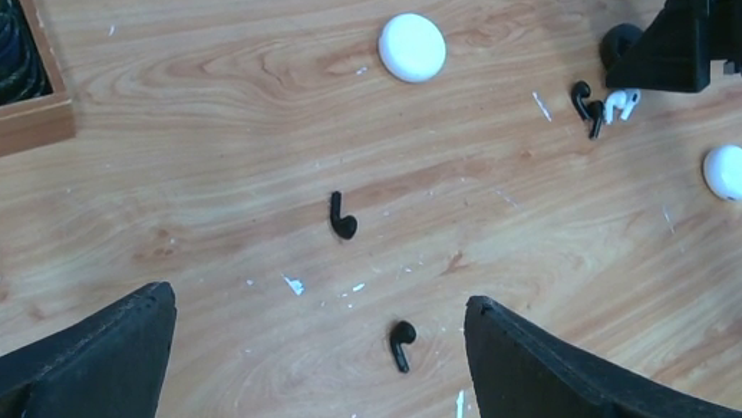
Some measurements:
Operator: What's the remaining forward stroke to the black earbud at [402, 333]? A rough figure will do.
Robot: 10 cm
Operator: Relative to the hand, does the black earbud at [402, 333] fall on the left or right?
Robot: right
